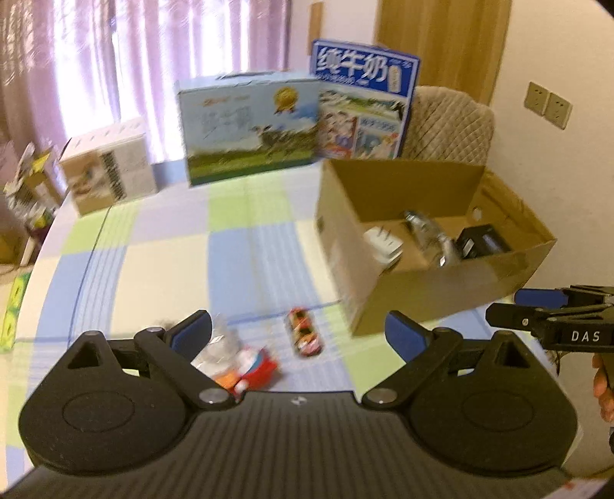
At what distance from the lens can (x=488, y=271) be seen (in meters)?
0.292

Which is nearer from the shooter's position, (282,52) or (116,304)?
(116,304)

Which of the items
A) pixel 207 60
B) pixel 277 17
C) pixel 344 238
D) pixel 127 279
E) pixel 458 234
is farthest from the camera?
pixel 207 60

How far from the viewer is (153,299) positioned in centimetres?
35.1

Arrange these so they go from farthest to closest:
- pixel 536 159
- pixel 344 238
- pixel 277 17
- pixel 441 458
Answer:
1. pixel 277 17
2. pixel 536 159
3. pixel 344 238
4. pixel 441 458

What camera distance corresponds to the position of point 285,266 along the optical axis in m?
0.414

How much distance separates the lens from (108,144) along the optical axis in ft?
1.327

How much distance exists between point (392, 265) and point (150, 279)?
1.163ft

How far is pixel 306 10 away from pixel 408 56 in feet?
2.286

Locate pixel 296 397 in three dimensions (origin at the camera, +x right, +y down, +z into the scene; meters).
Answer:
(-0.001, 0.035, 0.060)

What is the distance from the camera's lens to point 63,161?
0.366m

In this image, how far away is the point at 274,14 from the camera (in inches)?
39.12

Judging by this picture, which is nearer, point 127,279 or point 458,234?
point 127,279

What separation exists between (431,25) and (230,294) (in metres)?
0.786

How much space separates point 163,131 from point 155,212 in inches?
41.39

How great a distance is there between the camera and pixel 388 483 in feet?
0.114

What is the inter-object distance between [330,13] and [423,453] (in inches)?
39.39

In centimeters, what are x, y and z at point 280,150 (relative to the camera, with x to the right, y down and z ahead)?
(-4.0, -19.5, 56.7)

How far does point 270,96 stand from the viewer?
18.63 inches

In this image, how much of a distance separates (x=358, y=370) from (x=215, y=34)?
4.645 feet

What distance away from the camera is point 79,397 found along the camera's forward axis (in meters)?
0.046

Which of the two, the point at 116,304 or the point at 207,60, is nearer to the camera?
the point at 116,304

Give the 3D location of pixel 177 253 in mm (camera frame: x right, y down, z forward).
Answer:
(-189, 13, 413)
